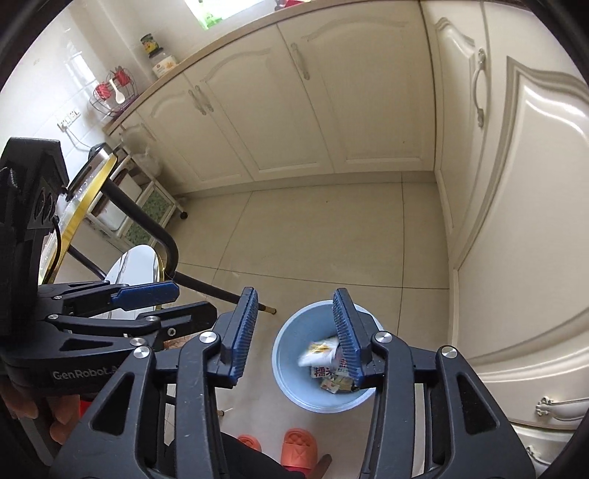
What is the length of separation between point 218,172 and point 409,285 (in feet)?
3.362

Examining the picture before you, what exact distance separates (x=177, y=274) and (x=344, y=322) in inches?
18.75

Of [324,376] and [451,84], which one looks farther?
[324,376]

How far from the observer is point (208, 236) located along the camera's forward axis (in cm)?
113.9

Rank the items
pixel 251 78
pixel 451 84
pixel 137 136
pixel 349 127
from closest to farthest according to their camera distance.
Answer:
pixel 451 84, pixel 251 78, pixel 349 127, pixel 137 136

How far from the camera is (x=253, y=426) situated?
561mm

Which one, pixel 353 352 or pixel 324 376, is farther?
pixel 324 376

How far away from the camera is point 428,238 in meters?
0.708

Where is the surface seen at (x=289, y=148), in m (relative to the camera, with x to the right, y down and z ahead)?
(-0.009, -0.369, 0.883)

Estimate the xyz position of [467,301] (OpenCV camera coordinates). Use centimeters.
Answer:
(40.3, 14.5, 39.1)

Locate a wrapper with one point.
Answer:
(319, 352)

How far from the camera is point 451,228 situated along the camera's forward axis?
0.566 meters

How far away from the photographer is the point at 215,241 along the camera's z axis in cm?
109.9

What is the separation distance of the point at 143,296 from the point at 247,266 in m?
0.807

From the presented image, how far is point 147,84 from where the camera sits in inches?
39.50

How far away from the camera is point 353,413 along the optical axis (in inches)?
19.81

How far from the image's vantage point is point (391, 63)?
47.3 centimetres

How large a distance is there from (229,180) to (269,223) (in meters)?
0.355
